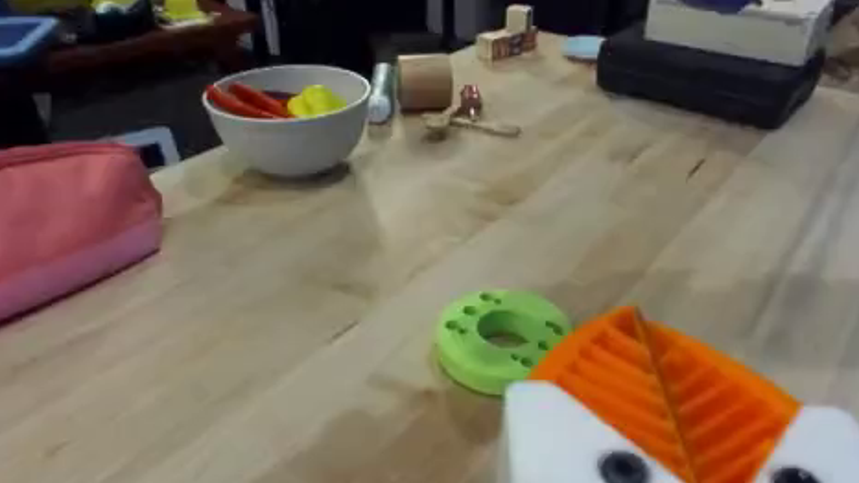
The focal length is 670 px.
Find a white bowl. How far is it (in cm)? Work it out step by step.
Pixel: (288, 148)
Edge pixels: (212, 120), (364, 120)
Apparent size = 364 - 212 = 152 px
True size ≈ 13.3 cm
Depth = focal length · true size / apparent size = 670 · 13.3 / 152 = 58.6 cm
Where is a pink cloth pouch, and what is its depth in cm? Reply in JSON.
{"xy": [23, 222], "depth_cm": 46.3}
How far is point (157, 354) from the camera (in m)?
0.44
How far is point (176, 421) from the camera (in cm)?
39.0
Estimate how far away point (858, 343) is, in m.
0.45
